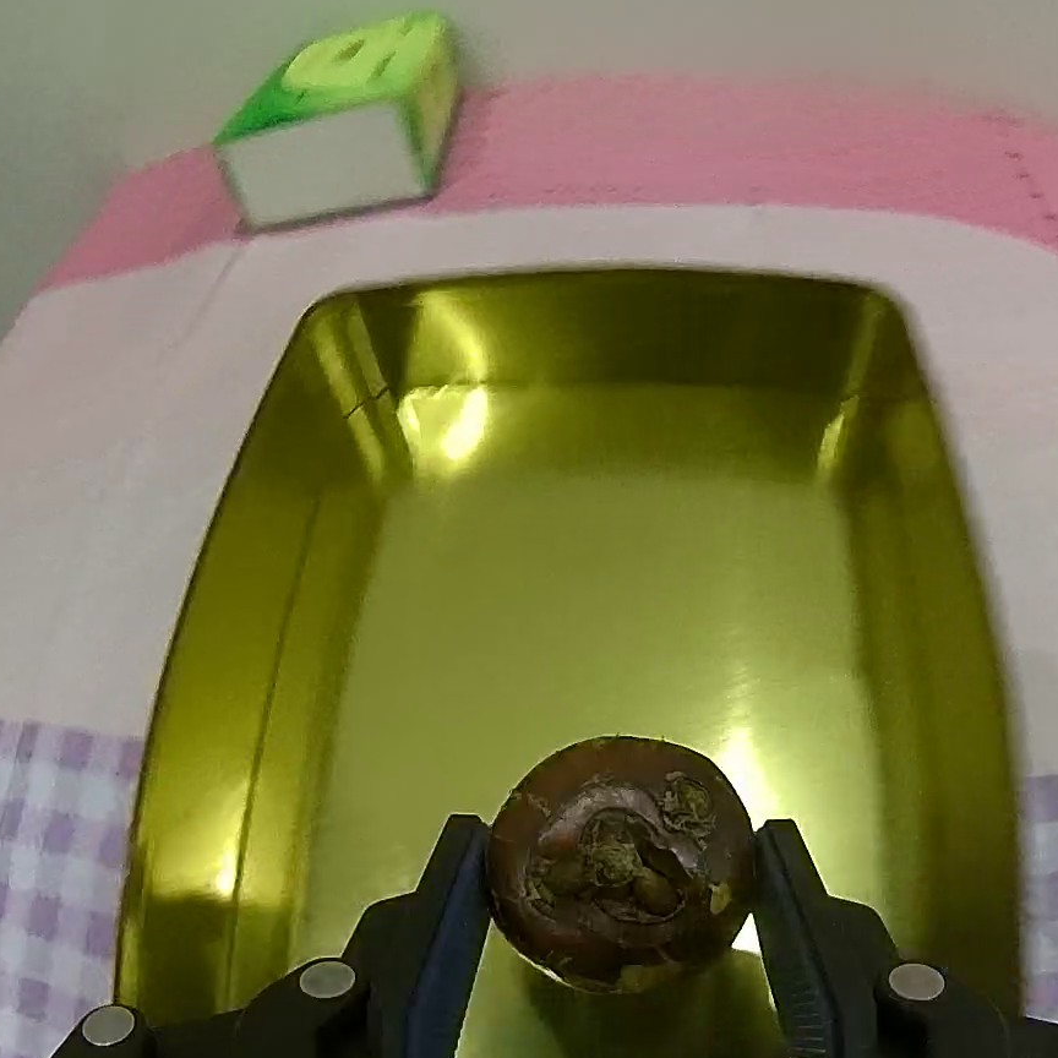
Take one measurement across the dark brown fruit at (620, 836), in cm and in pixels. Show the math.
True size ≈ 3.8 cm
Edges: (620, 737), (620, 991)
Apparent size = 991 - 737 = 254 px
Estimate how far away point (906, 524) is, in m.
0.198
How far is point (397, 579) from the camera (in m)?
0.206
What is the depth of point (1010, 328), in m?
0.248
